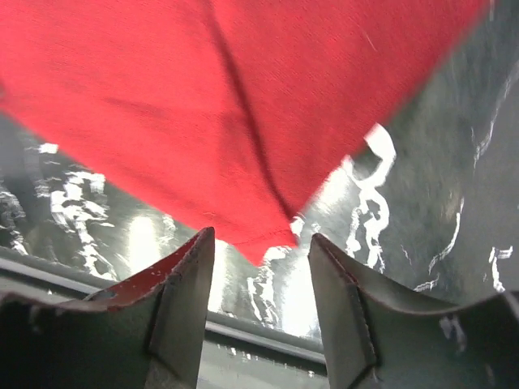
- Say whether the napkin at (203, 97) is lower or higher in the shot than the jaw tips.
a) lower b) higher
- b) higher
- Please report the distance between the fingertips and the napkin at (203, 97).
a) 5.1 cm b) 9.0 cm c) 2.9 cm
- b) 9.0 cm
